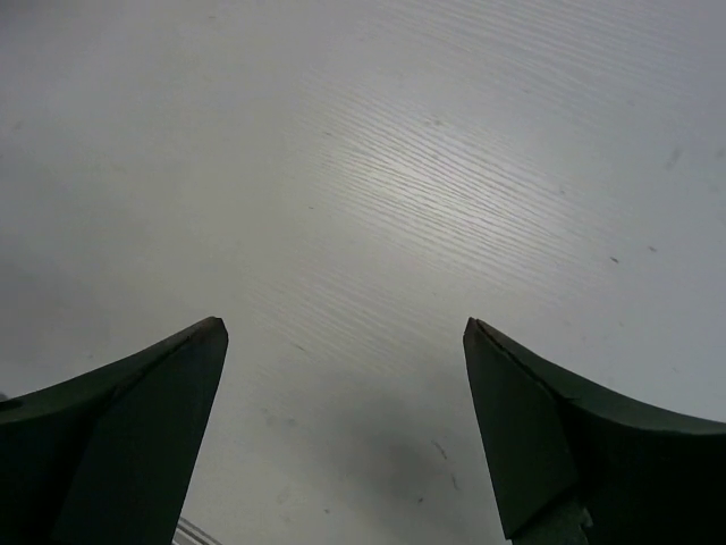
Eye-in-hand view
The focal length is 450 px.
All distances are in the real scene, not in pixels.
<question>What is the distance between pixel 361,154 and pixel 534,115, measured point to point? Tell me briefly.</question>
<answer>Straight-line distance, pixel 361,154 to pixel 534,115: 114 millimetres.</answer>
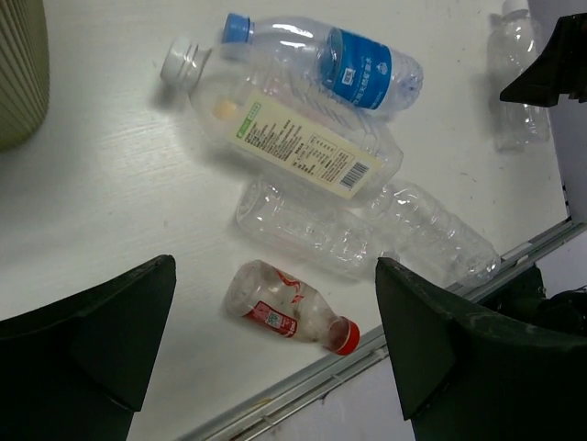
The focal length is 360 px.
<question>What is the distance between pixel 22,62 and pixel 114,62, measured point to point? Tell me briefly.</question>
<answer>Straight-line distance, pixel 22,62 to pixel 114,62: 122 millimetres.</answer>
